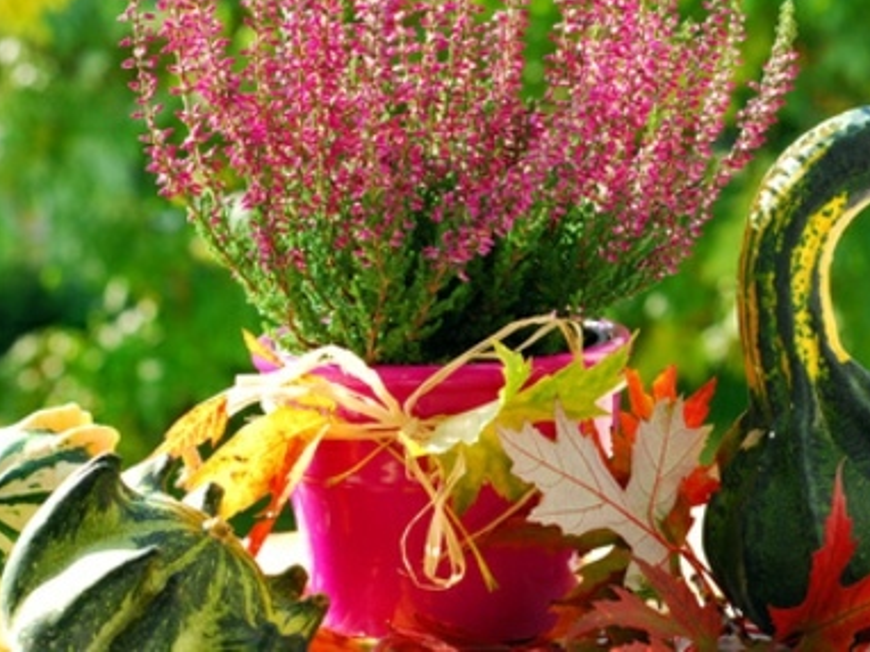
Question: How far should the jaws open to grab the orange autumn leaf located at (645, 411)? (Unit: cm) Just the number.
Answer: 5.4

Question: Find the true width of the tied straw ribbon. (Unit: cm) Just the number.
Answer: 10.4

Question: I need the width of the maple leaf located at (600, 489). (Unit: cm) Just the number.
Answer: 5.7

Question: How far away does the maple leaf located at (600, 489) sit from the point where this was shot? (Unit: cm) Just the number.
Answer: 94.9

